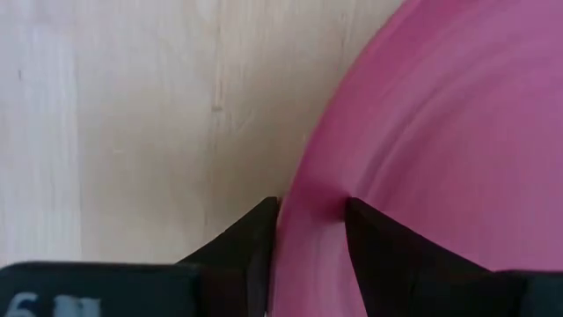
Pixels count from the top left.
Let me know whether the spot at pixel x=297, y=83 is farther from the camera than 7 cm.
Yes
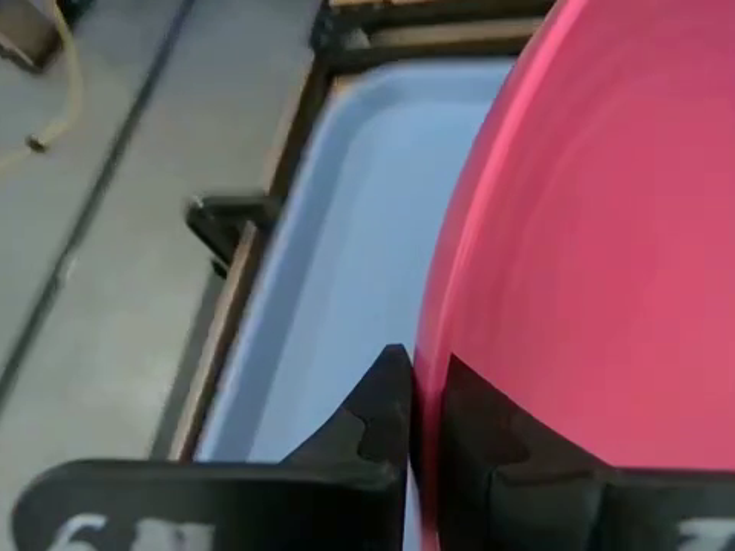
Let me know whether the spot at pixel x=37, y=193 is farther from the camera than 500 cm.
No
